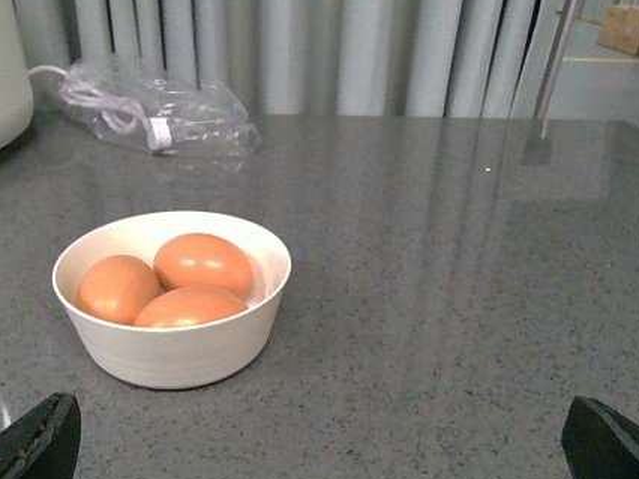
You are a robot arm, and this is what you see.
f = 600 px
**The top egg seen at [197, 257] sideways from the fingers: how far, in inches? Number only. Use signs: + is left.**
+1.8

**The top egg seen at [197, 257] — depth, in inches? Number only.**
13.0

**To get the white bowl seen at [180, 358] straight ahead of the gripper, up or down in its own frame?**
down

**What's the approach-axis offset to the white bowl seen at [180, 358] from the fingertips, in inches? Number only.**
5.5

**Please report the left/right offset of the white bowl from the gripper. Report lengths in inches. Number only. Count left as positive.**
+1.8

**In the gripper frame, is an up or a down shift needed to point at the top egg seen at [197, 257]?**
down

